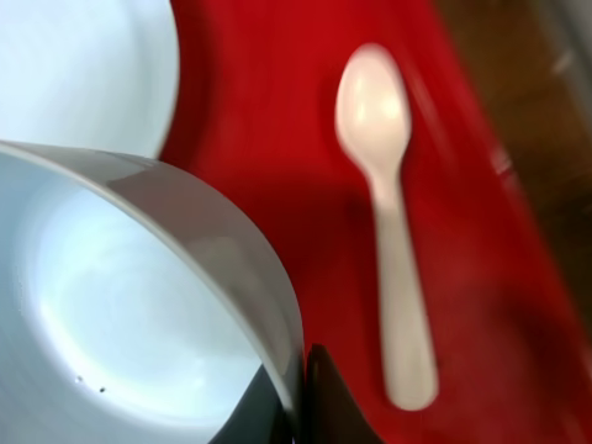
1. Measure how far the spot at pixel (82, 130) and the spot at pixel (230, 389) are from each other. Report lengths in centimeters. Roughly is fine.
13 cm
2. How far into the scene is the spot at pixel (82, 130), counting from the camera? Report lengths in centimeters. Roughly is fine.
18 cm
3. Estimate depth: the spot at pixel (194, 137). Report lengths in centimeters. Roughly is fine.
18 cm
